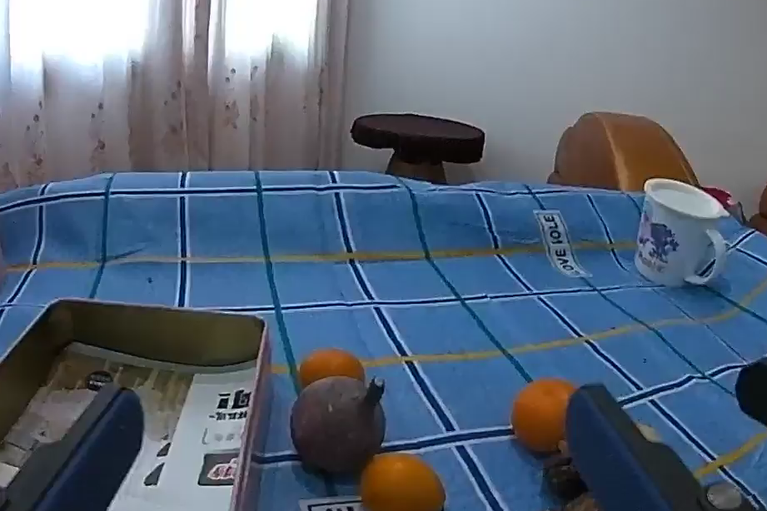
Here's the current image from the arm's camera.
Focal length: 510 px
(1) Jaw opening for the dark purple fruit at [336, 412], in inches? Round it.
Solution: I'd put it at 2 inches.
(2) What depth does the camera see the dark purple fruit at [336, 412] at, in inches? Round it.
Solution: The camera is 9 inches from the dark purple fruit at [336, 412].
